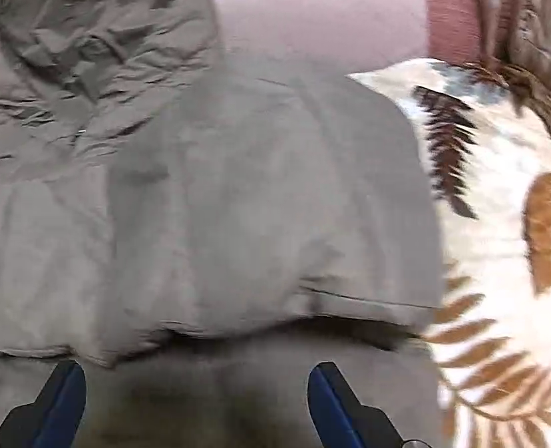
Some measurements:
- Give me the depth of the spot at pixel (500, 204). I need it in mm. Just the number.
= 306
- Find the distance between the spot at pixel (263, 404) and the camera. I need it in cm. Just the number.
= 17.9
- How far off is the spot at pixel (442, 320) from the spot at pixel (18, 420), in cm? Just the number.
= 23.9
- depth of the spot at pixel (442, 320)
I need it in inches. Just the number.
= 9.5
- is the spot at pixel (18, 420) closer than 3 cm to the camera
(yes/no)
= no
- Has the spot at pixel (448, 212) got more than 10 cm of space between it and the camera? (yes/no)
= yes
